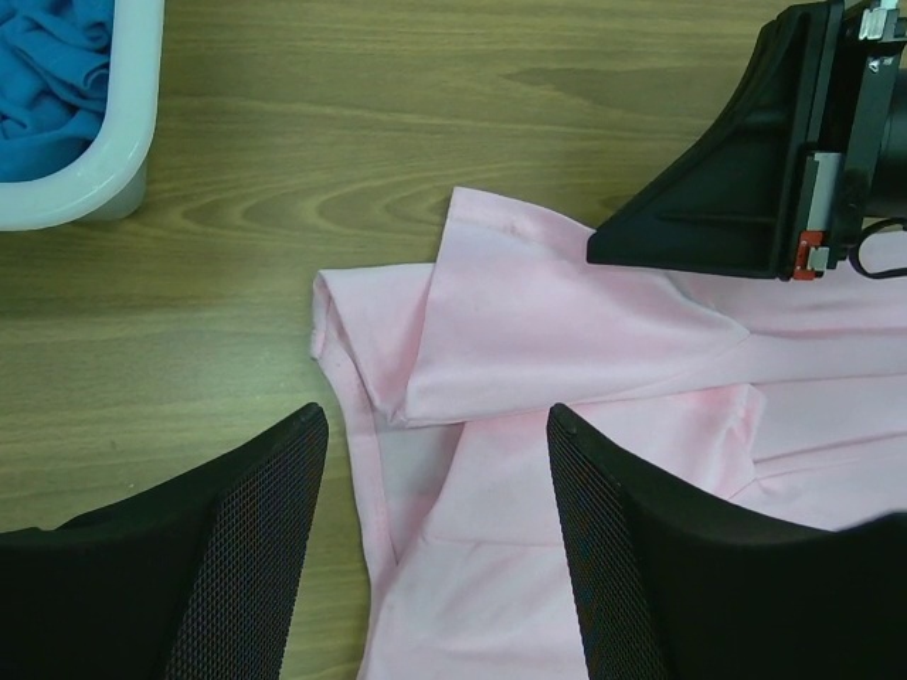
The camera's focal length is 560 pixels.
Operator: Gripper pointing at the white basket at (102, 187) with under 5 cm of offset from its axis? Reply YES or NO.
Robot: NO.
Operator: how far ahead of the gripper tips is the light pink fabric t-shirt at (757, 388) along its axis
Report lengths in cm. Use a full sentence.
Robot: The gripper's remaining advance to be level with the light pink fabric t-shirt at (757, 388) is 9.6 cm.
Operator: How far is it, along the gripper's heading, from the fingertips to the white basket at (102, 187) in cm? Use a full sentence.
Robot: Projected onto the approach axis, the distance from the fingertips to the white basket at (102, 187) comes to 5.7 cm.
